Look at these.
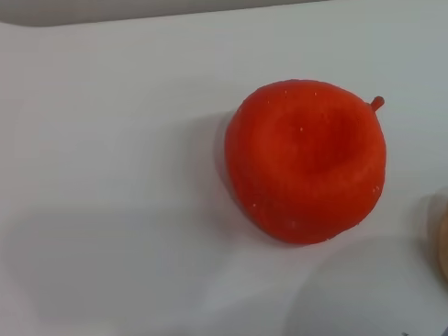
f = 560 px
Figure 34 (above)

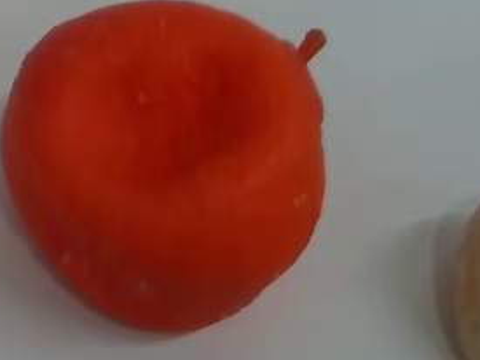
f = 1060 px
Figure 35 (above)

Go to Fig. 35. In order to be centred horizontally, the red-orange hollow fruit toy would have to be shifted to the right.
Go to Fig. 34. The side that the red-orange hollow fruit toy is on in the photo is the right.
